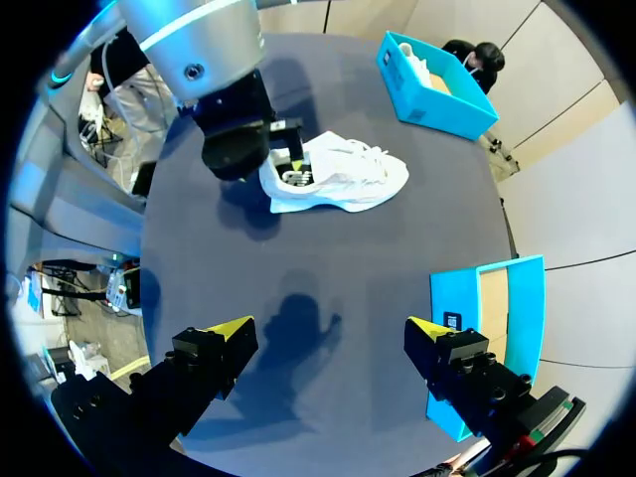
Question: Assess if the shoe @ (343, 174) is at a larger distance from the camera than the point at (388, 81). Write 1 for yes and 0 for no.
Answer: 0

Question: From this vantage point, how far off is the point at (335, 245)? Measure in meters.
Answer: 0.393 m.

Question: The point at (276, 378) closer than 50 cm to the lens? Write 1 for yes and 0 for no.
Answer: 1

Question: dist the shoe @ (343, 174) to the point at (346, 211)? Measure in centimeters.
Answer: 11.2 cm.

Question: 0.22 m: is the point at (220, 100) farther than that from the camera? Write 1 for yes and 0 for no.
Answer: 0

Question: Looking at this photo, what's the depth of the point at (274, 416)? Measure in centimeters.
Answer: 31.1 cm.

